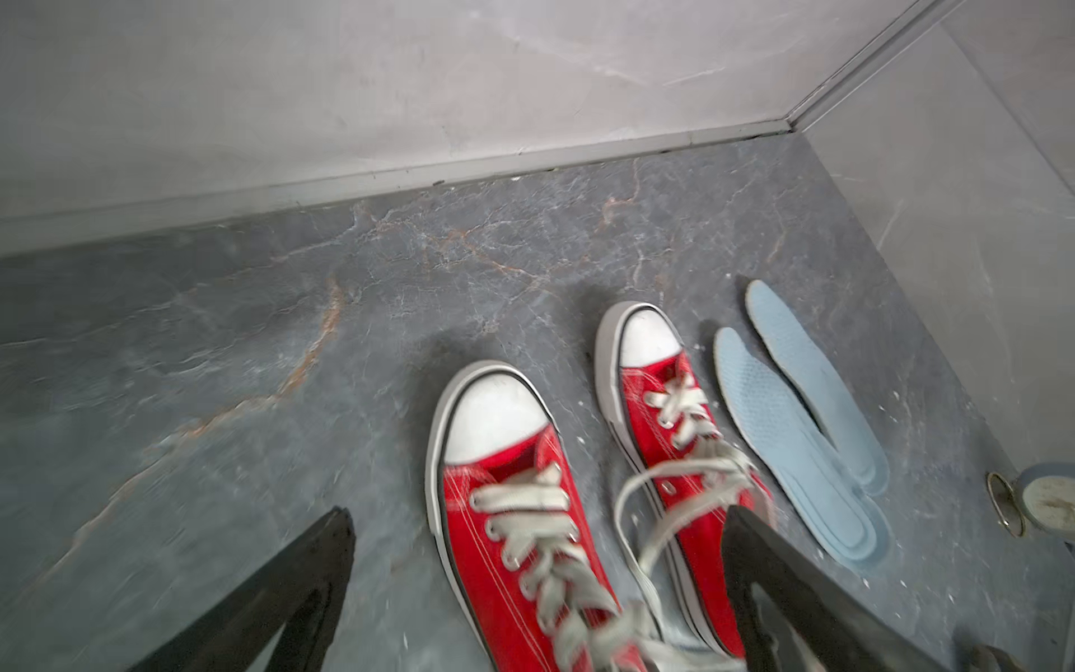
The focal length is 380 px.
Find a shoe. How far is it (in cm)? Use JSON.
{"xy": [700, 477], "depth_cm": 25.2}
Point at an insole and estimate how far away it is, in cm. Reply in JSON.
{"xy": [845, 521], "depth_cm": 36.3}
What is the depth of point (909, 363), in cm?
52.3
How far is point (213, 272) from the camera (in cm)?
23.2
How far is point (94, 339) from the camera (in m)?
0.200
